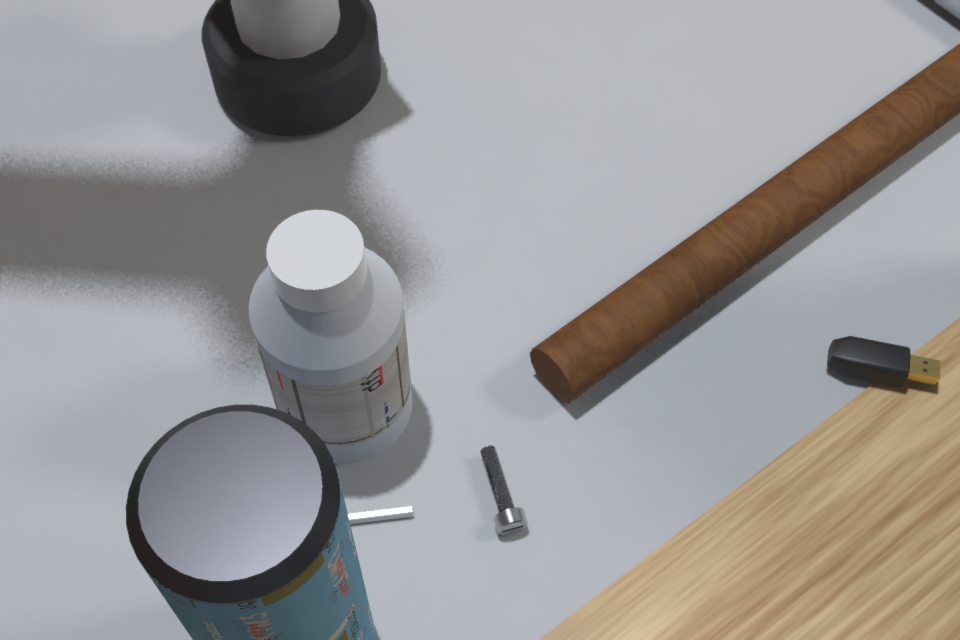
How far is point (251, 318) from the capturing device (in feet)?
1.289

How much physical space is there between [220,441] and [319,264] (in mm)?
82

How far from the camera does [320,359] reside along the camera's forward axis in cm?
38.2

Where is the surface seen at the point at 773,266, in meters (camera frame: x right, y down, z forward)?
(0.120, -0.022, 0.492)

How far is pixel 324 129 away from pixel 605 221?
12.8cm

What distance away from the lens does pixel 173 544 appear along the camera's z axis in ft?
0.946

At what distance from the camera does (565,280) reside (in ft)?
1.601

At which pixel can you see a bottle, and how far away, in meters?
[333, 335], 0.379 meters

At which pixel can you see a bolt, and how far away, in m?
[507,511], 0.424 m

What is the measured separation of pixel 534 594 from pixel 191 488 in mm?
163

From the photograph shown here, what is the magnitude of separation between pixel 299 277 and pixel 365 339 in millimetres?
33

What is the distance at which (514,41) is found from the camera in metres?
0.557

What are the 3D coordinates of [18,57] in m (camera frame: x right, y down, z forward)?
(-0.211, -0.120, 0.550)

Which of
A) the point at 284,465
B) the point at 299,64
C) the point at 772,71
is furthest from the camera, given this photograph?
the point at 772,71

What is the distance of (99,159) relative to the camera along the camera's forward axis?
520 mm

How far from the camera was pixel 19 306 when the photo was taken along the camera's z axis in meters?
0.481

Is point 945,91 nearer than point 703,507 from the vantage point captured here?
No

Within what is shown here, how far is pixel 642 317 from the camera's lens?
451 millimetres
